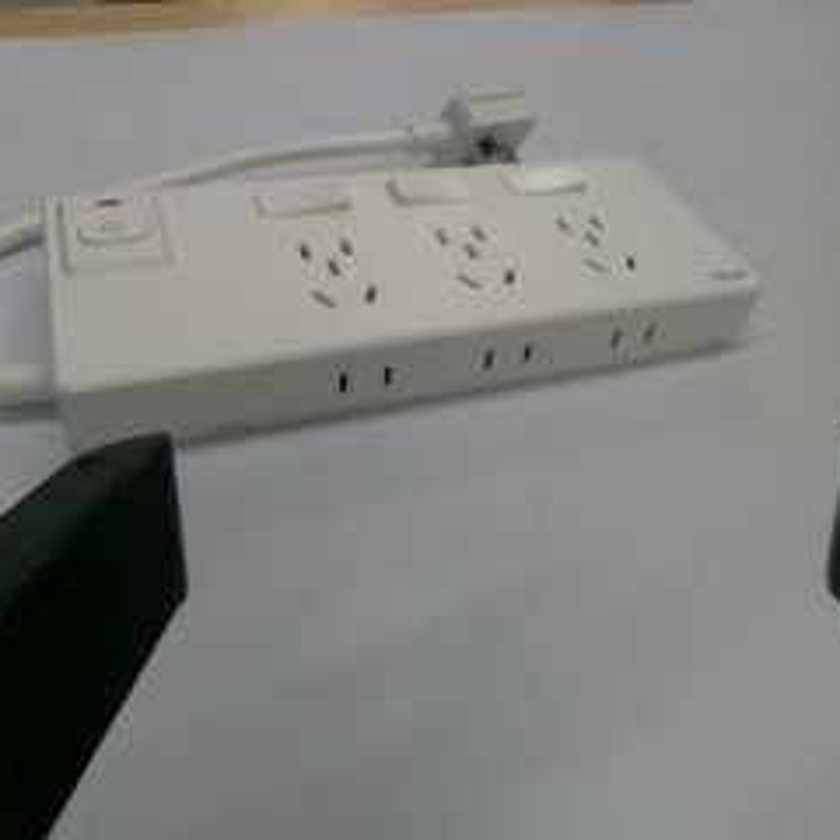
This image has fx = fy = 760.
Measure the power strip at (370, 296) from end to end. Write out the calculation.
Real span: about 21.0 cm
Endpoints: (55, 325), (742, 262)
Span in pixels = sqrt((742 - 55)^2 + (325 - 262)^2) = 690 px
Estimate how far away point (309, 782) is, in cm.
14.8
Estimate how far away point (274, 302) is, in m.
0.208
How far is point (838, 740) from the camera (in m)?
0.168
